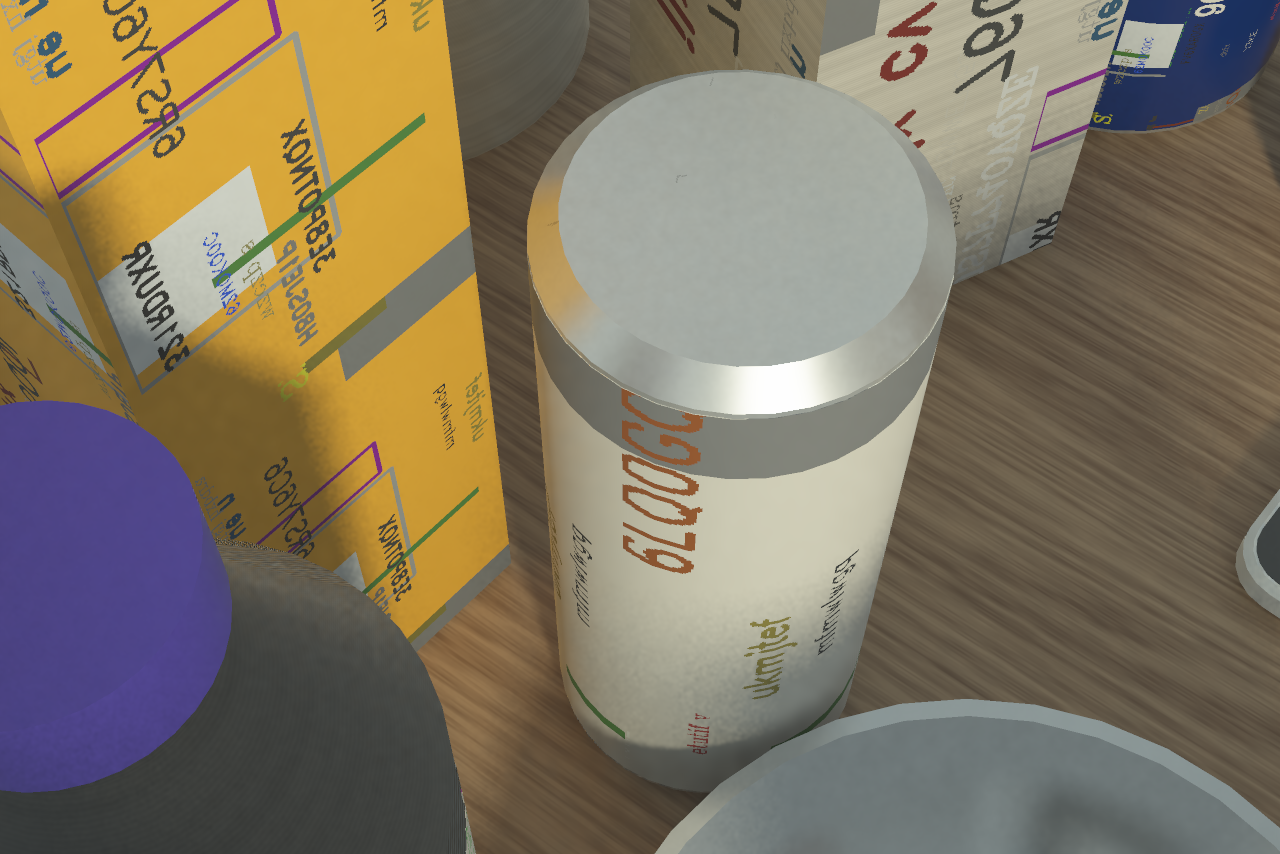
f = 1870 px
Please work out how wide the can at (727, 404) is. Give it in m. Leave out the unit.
0.051
